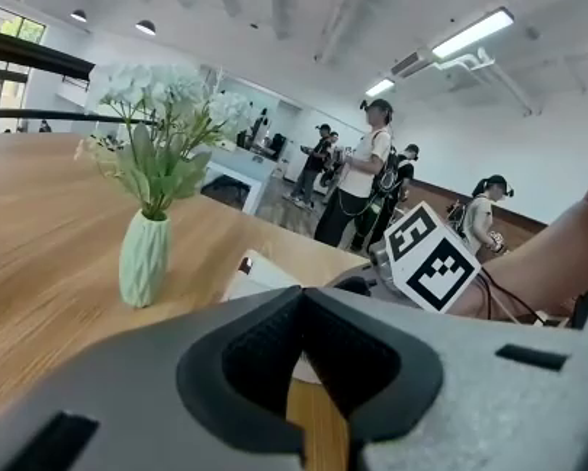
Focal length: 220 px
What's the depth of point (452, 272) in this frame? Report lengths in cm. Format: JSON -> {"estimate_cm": 17.1}
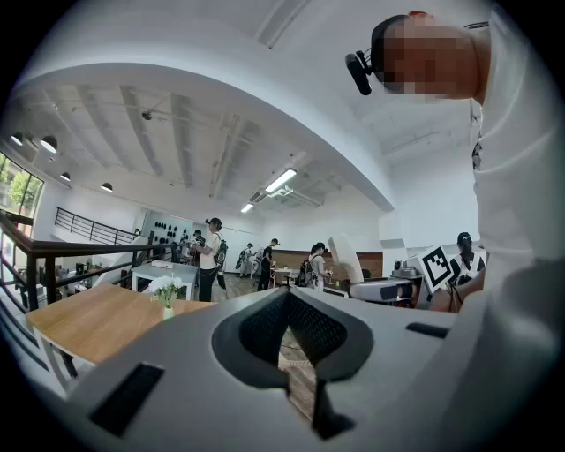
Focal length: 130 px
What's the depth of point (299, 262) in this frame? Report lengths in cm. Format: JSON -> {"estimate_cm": 410.6}
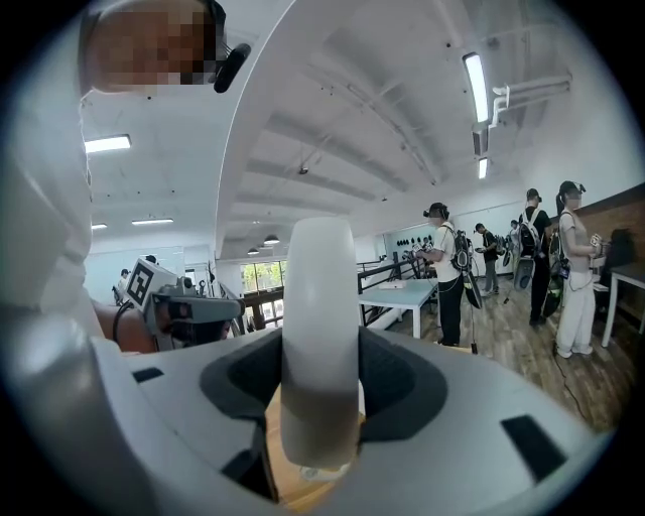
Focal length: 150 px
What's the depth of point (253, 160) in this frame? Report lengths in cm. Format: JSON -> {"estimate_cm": 296.1}
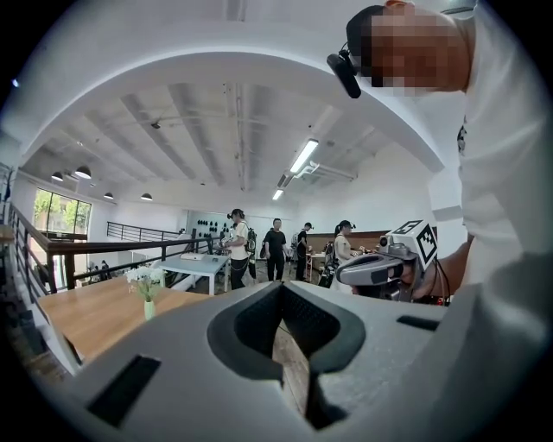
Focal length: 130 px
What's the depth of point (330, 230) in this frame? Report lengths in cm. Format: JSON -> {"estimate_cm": 389.9}
